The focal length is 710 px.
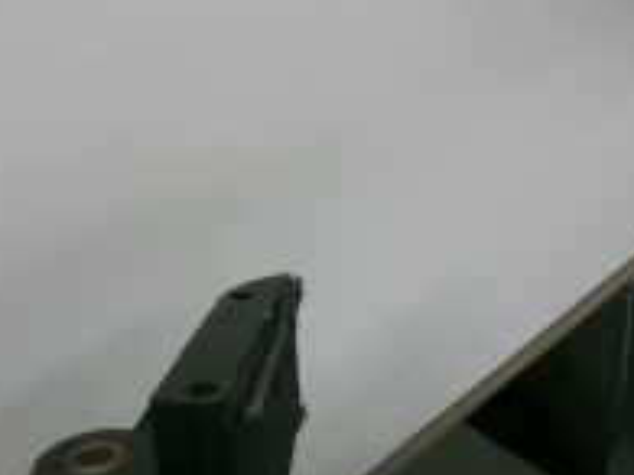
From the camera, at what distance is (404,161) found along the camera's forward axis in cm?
20.7

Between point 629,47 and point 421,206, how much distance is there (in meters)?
0.12

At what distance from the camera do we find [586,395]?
305 millimetres

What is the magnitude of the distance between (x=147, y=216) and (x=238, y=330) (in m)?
0.10

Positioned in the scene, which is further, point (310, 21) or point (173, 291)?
point (310, 21)

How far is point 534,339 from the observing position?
0.18 metres

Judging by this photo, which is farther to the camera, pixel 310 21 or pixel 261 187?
pixel 310 21

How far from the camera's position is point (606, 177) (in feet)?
0.71

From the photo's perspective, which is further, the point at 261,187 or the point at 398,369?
the point at 261,187

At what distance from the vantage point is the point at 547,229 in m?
0.20

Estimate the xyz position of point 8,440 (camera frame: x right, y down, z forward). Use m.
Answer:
(-0.062, 0.042, 0.150)

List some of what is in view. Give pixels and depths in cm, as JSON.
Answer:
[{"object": "white table", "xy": [206, 82], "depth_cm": 21.5}]

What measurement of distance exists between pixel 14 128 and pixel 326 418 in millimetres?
113

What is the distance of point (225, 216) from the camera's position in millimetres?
188

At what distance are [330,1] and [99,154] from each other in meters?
0.10

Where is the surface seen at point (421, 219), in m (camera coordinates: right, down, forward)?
(0.029, -0.005, 0.195)

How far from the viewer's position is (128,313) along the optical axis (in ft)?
0.56

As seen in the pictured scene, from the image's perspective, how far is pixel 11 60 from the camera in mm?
212
